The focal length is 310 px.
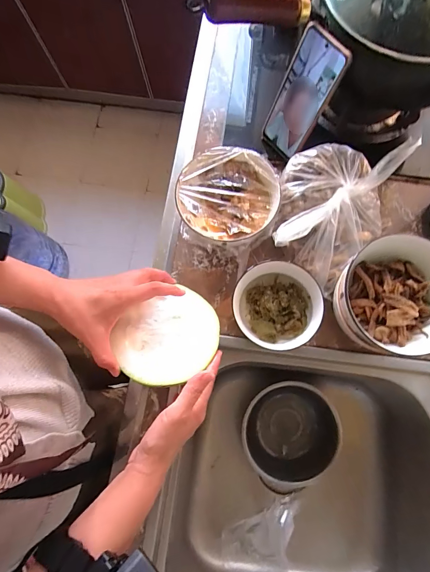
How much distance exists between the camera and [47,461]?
0.250m

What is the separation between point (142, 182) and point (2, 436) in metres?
1.421

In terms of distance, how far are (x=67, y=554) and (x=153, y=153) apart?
1.566m

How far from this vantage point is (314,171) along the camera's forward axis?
17.51 inches

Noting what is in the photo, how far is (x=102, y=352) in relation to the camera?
36.3 cm

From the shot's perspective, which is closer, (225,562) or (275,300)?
(275,300)

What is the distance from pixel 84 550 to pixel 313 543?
490mm

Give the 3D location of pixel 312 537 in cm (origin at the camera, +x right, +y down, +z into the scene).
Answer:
(18.8, 48.0, 55.8)

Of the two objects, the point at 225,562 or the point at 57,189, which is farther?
the point at 57,189

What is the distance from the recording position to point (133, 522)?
0.277 m

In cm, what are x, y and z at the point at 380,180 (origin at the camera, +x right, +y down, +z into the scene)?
(24.9, -15.8, 45.4)

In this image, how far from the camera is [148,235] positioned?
5.377ft

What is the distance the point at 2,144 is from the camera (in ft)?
4.978

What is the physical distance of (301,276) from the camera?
0.436 metres

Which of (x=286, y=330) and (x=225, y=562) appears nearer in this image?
(x=286, y=330)

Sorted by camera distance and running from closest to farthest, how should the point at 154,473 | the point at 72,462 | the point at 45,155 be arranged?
the point at 154,473 → the point at 72,462 → the point at 45,155

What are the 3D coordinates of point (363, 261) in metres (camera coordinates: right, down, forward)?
(0.203, -0.032, 0.407)

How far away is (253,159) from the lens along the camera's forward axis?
468 mm

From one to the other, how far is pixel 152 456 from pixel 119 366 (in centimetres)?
11.1

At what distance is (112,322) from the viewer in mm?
373

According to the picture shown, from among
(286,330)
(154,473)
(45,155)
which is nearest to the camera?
(154,473)

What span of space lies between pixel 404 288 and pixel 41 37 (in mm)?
1605

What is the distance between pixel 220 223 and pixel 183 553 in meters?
0.568
